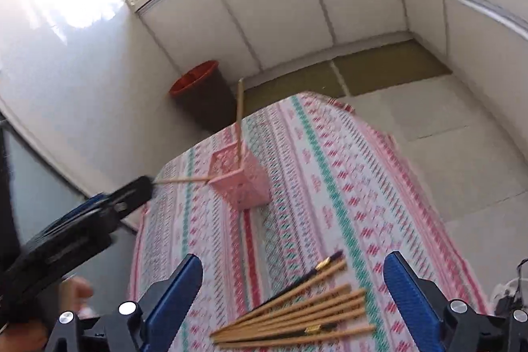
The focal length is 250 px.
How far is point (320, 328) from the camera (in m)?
0.29
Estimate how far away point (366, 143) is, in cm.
43.6
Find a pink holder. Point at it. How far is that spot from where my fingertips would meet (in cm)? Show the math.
Where the fingertips would meet: at (295, 259), depth: about 12.9 cm
Pink holder: at (243, 187), depth: about 39.7 cm
Forward = object depth - fingertip depth = 39.7 - 12.9 = 26.8 cm
Right of the fingertips: about -8.4 cm
Down from the fingertips: about -4.3 cm
Total distance = sqrt(forward^2 + right^2 + down^2) = sqrt(26.8^2 + (-8.4)^2 + (-4.3)^2) = 28.4 cm
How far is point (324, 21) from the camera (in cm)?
97.0
